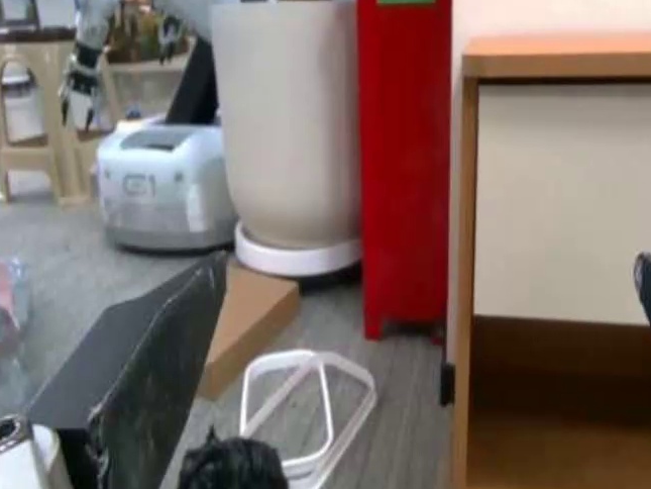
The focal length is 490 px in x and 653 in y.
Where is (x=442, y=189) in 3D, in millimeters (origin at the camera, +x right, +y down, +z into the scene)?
(211, -74, 870)

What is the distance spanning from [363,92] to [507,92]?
522mm

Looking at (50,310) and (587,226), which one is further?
(50,310)

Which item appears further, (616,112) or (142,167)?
(142,167)

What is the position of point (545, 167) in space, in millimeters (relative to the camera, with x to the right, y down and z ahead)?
(169, -45, 363)

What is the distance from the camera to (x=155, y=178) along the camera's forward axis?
1.34m

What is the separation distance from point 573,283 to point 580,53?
0.444 feet

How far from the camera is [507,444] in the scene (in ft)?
2.01

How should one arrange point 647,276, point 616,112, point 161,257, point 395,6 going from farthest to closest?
point 161,257
point 395,6
point 616,112
point 647,276

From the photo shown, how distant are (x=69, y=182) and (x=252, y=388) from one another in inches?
52.17

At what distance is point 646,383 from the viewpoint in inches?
26.55

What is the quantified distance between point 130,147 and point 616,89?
1.32m

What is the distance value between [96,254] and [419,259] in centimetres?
98.3

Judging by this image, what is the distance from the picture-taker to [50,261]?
4.777ft

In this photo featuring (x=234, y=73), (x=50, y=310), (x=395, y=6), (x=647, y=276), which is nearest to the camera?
(x=647, y=276)

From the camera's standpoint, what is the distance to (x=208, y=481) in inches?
23.65

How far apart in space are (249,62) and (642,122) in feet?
2.59

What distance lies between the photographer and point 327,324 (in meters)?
1.04

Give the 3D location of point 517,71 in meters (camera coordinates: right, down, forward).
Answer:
(0.140, -0.095, 0.349)

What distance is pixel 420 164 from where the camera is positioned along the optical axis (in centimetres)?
86.6

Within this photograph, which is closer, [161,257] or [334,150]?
[334,150]

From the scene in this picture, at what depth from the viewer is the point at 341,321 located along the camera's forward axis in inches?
40.87

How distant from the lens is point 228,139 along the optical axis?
1095mm
